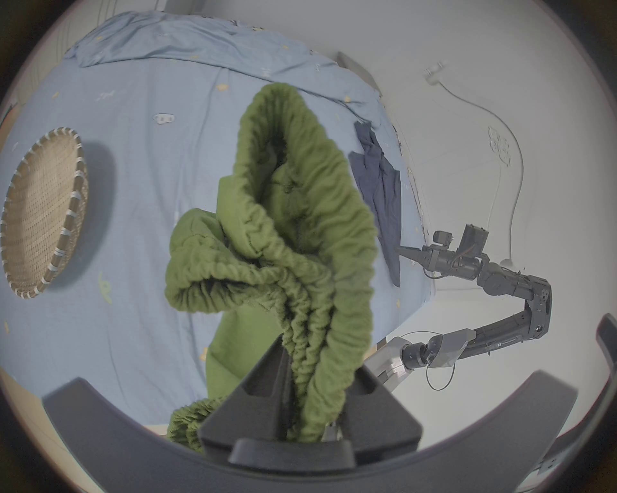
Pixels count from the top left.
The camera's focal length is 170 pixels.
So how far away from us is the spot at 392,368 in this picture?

approx. 42.9 centimetres

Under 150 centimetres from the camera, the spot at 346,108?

yes

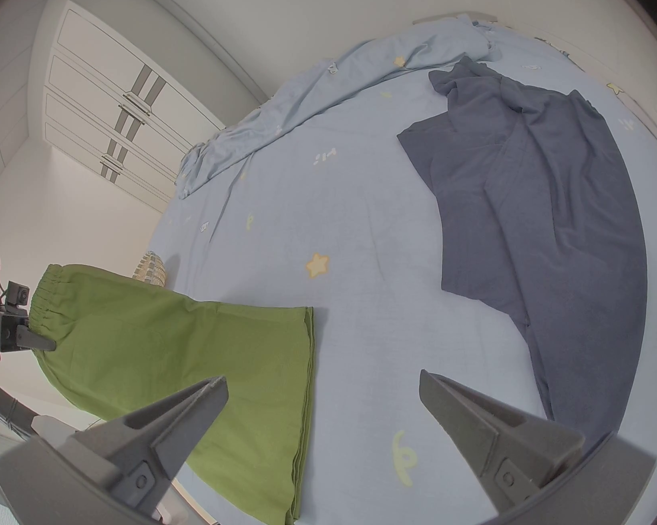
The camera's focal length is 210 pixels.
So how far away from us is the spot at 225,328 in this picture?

approx. 28.5 centimetres

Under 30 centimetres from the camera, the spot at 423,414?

yes

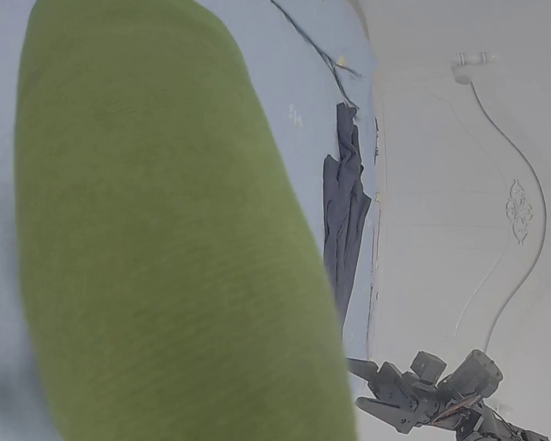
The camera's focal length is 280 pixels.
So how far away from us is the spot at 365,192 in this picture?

approx. 102.9 centimetres

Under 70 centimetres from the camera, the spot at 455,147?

no

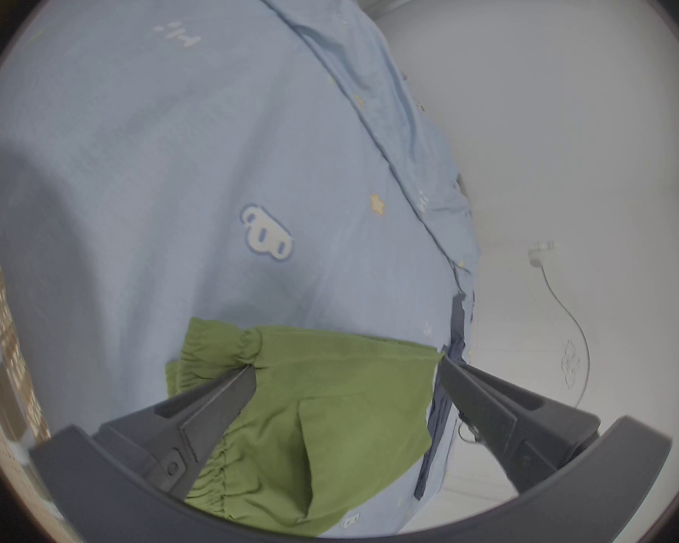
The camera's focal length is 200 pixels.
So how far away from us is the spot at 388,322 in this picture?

approx. 29.4 centimetres

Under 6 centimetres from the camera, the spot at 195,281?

no

